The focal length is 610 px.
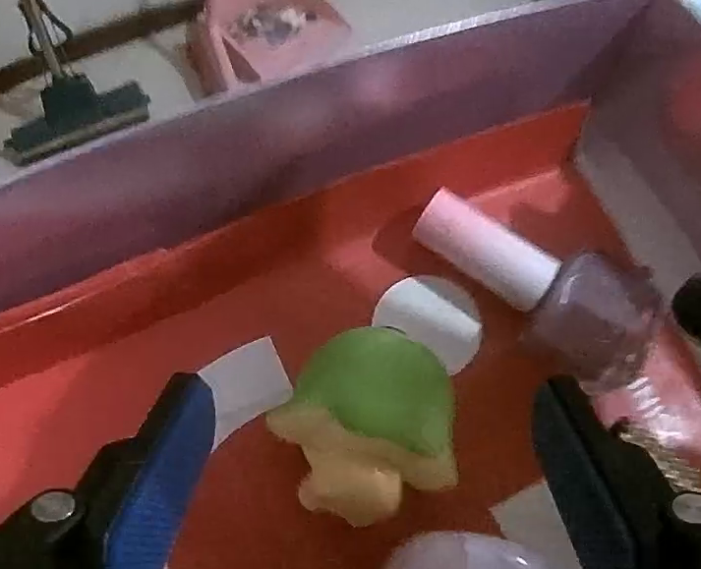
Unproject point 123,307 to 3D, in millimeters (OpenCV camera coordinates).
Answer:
(-61, 7, 155)

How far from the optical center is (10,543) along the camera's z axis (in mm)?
68

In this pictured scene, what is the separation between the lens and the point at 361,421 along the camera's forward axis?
0.132m

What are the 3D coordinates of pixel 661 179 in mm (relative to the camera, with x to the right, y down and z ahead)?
(113, -37, 198)

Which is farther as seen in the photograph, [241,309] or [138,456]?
[241,309]

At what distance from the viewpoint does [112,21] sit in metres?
1.076

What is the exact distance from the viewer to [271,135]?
13.9cm

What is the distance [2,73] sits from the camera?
3.353ft

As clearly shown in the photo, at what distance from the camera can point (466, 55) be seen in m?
0.147

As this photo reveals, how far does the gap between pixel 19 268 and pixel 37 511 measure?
7.7 cm

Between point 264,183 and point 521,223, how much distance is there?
8.5cm

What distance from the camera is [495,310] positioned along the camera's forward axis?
0.180 metres

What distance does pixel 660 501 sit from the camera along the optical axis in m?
0.078

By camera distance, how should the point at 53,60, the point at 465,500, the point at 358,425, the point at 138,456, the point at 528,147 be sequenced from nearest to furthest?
the point at 138,456 < the point at 358,425 < the point at 465,500 < the point at 528,147 < the point at 53,60

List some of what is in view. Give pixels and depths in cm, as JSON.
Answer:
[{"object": "box", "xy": [61, 233], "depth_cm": 13.1}]

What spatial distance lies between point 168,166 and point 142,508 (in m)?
0.078

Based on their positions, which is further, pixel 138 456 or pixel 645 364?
pixel 645 364

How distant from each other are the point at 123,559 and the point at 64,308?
0.087m
